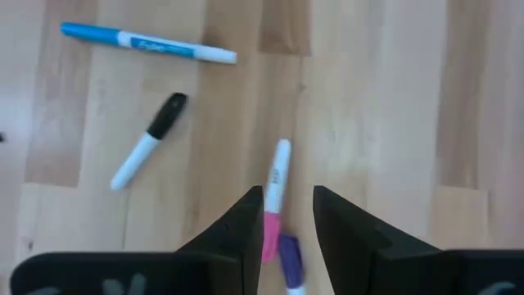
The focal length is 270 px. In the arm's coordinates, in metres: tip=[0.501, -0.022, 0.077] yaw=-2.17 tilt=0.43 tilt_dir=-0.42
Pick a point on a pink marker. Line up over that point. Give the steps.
Pink marker: at (275, 187)
Going straight down, the gripper lands at: (287, 182)
Offset right in the image ≈ -0.008 m
Offset up in the image ≈ -0.003 m
Image right, in the arm's axes = (cos(yaw), sin(yaw)) = (cos(-2.17), sin(-2.17)) = (-0.564, -0.826)
Image up, in the arm's axes = (-sin(yaw), cos(yaw)) = (0.826, -0.564)
Move = offset right × image right + offset up × image up = -0.008 × (-0.564, -0.826) + (-0.003) × (0.826, -0.564) = (0.002, 0.008) m
New position = tip + move = (0.501, -0.022) + (0.002, 0.008) = (0.503, -0.014) m
Length of the move = √(0.002² + 0.008²) = 0.008 m
Lined up before the move (within 0.02 m)? 0.008 < 0.02, so yes
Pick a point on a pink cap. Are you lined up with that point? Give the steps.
Pink cap: at (272, 217)
Going straight down, the gripper lands at: (287, 182)
Offset right in the image ≈ -0.009 m
Offset up in the image ≈ -0.023 m
Image right, in the arm's axes = (cos(yaw), sin(yaw)) = (cos(-2.17), sin(-2.17)) = (-0.564, -0.826)
Image up, in the arm's axes = (-sin(yaw), cos(yaw)) = (0.826, -0.564)
Move = offset right × image right + offset up × image up = -0.009 × (-0.564, -0.826) + (-0.023) × (0.826, -0.564) = (-0.014, 0.020) m
New position = tip + move = (0.501, -0.022) + (-0.014, 0.020) = (0.487, -0.002) m
Length of the move = √((-0.014)² + 0.020²) = 0.024 m
Lined up (within 0.02 m)? 0.024 ≥ 0.02, so no
